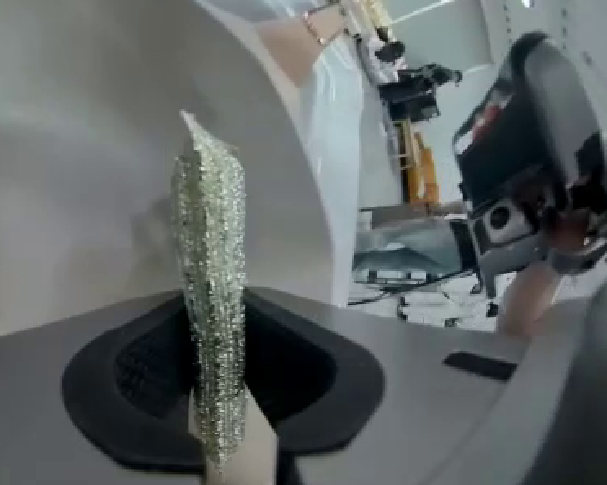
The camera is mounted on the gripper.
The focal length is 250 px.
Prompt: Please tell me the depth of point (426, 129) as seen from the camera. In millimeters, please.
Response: about 4619 mm

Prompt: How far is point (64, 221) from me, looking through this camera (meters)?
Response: about 0.094 m

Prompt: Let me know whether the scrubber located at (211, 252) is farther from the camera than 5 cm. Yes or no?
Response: yes

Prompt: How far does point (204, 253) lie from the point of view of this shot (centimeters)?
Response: about 7.5 cm

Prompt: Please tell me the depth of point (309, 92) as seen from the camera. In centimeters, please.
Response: about 19.7 cm

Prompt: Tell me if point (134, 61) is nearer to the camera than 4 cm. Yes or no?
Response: no

